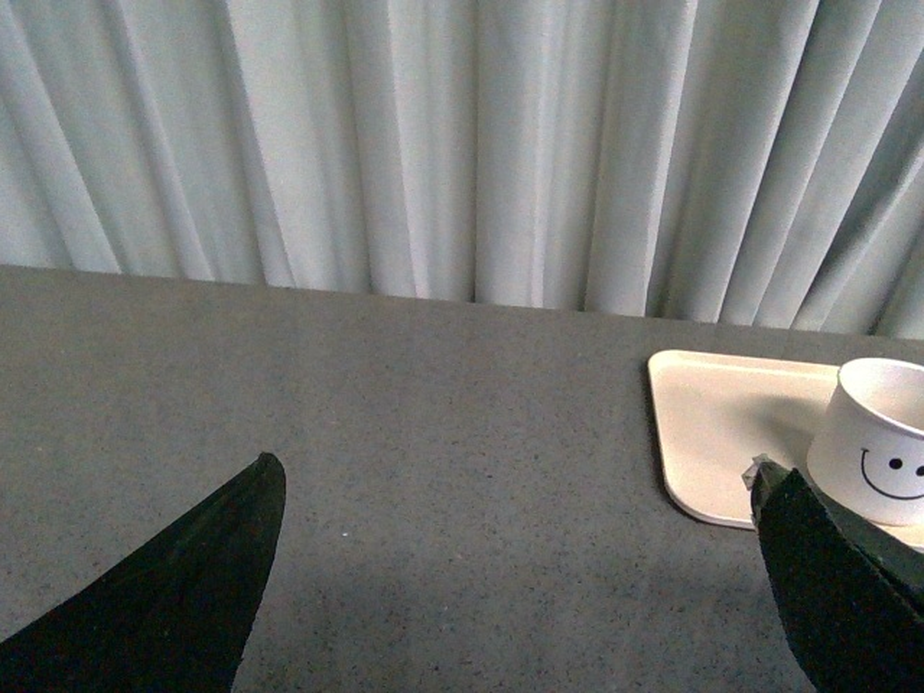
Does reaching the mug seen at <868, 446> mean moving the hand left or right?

right

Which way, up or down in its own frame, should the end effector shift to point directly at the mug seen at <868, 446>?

down

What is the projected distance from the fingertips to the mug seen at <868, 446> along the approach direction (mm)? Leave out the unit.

211

